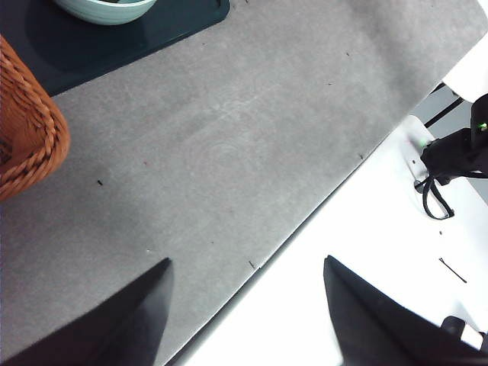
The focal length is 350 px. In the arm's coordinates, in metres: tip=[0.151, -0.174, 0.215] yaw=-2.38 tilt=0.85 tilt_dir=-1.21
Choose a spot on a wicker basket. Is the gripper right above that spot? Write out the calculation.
Wicker basket: pixel (34, 133)
Where the gripper would land: (154, 305)
Gap right in the picture ~ -0.102 m
Gap up in the picture ~ 0.106 m
Picture right, in the arm's axes = (cos(yaw), sin(yaw)) = (cos(-2.38), sin(-2.38)) = (-0.724, -0.690)
Picture up, in the arm's axes = (-sin(yaw), cos(yaw)) = (0.690, -0.724)
Move = gap right * picture right + gap up * picture up = -0.102 * (-0.724, -0.690) + 0.106 * (0.690, -0.724) = (0.147, -0.006) m
New position = tip + move = (0.151, -0.174) + (0.147, -0.006) = (0.298, -0.180) m
Length of the move = sqrt(0.147**2 + (-0.006)**2) = 0.147 m
Lined up (within 0.02 m)? 0.147 >= 0.02, so no
